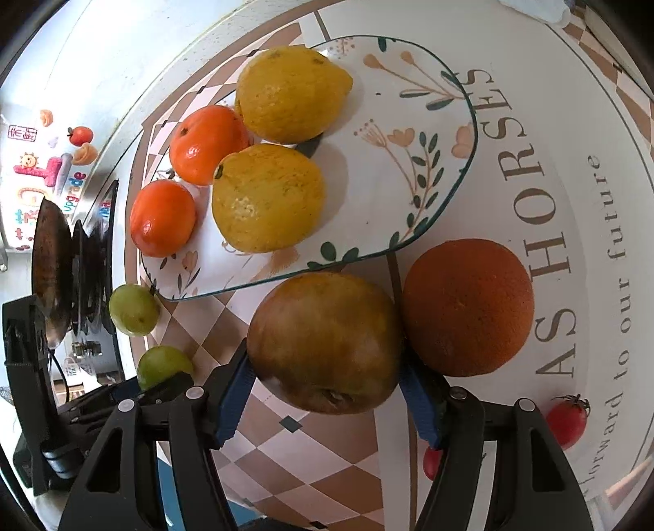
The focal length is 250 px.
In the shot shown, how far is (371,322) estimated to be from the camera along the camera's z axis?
0.091m

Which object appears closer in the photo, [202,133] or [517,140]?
[517,140]

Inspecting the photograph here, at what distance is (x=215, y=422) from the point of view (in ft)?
0.202

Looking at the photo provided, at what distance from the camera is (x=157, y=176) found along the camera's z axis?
0.633ft

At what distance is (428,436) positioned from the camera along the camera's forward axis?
6.4 centimetres

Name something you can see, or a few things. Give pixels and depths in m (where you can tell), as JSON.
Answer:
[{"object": "pan", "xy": [51, 270]}, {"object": "brown-yellow pear", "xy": [325, 341], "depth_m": 0.087}, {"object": "lettered mat", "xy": [572, 204]}, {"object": "dark orange", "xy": [468, 306], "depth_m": 0.073}]

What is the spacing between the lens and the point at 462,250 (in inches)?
3.11

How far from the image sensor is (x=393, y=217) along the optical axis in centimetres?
11.1

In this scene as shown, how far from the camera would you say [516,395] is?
9.5 centimetres

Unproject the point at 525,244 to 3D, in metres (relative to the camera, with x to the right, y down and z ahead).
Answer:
(0.102, -0.016, 0.098)

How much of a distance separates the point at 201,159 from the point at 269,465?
9.16 inches

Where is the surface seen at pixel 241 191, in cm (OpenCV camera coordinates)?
(-3.4, -3.5, 9.5)

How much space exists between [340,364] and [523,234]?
0.361ft

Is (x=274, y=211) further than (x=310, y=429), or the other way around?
(x=310, y=429)

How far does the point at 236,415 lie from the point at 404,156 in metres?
0.140

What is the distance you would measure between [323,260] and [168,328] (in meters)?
0.194

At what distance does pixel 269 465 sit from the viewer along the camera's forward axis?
161mm

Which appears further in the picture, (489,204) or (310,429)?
(310,429)
